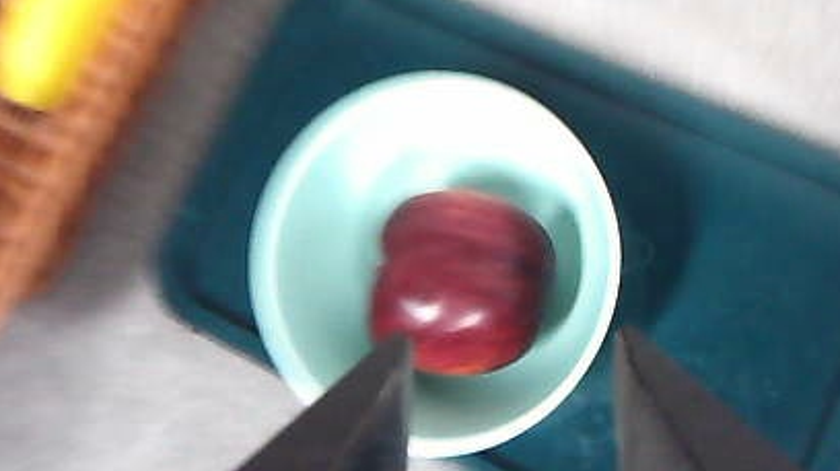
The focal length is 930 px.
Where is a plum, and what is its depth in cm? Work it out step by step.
Pixel: (462, 282)
Endpoints: (444, 375), (477, 191)
Apparent span = √((477 - 444)² + (375 - 191)²) = 187 px
Physical span ≈ 6.2 cm
Depth = focal length · physical span / apparent span = 930 · 6.2 / 187 = 30.8 cm
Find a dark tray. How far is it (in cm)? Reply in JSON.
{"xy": [762, 268], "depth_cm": 33.3}
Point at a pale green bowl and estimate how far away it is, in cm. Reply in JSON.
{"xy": [311, 208], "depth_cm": 32.8}
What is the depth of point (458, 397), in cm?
31.3
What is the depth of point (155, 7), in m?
0.333
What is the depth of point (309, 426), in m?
0.095
